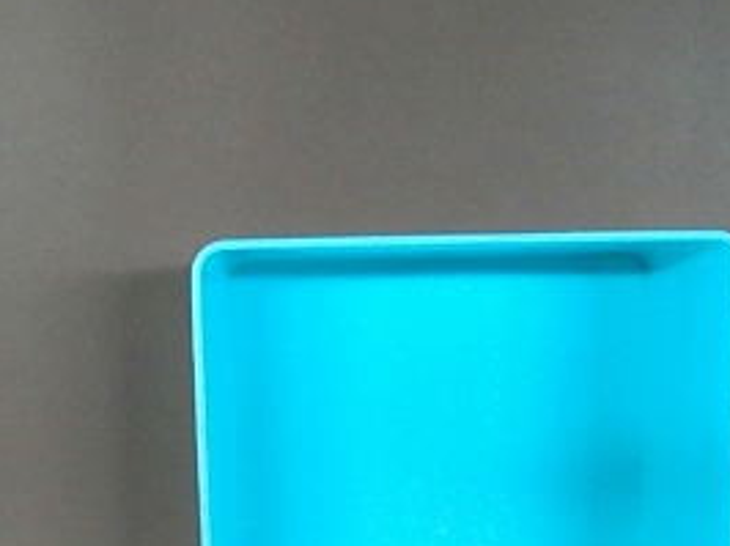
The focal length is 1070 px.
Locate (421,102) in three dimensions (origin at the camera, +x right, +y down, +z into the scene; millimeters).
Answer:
(28, -85, 553)

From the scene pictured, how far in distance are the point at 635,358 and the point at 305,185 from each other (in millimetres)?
193

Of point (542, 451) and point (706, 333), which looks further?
point (542, 451)

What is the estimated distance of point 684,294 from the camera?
0.52 m

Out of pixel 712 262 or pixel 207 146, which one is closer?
pixel 712 262

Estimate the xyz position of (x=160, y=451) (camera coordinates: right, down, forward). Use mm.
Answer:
(-108, 94, 548)

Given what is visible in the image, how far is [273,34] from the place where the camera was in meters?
0.55

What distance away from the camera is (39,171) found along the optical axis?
1.772 ft

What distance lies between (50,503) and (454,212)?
260 mm

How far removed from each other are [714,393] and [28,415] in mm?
339

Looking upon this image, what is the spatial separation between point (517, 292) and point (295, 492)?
155mm

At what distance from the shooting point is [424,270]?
1.795 ft

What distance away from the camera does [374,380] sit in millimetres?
550

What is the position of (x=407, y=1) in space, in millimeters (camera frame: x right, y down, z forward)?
(21, -135, 551)

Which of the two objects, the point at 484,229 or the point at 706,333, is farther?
the point at 484,229

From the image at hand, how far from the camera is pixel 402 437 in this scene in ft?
1.81

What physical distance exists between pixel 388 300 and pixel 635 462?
0.16 meters

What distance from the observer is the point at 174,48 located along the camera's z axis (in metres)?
0.54

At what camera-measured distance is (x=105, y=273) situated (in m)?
0.54

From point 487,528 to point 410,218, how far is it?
168mm

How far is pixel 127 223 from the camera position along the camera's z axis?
54.4cm
